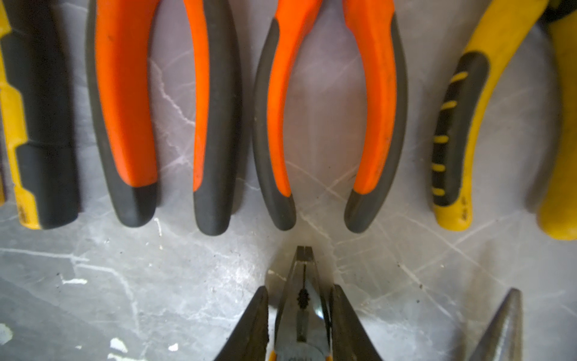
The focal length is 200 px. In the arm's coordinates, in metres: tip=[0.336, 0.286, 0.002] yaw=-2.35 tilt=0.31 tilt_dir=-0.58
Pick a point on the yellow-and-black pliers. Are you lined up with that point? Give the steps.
Yellow-and-black pliers: at (301, 312)
Spot straight below the gripper: (295, 297)
Offset right in the picture ≈ 0.004 m
Offset up in the picture ≈ 0.006 m (as if seen from straight overhead; perspective puts the point's pixel below the landing spot)
Picture right, in the arm's axes = (cos(yaw), sin(yaw)) = (cos(-2.35), sin(-2.35)) = (-0.703, -0.711)
Picture up, in the arm's axes = (-sin(yaw), cos(yaw)) = (0.711, -0.703)
Move = offset right × picture right + offset up × picture up = 0.004 × (-0.703, -0.711) + 0.006 × (0.711, -0.703) = (0.001, -0.007) m
Goal = tip + move = (0.336, 0.286) + (0.001, -0.007) = (0.337, 0.279) m
Distance to move = √(0.001² + (-0.007)²) = 0.007 m
Lined up (within 0.02 m)? 0.007 < 0.02, so yes
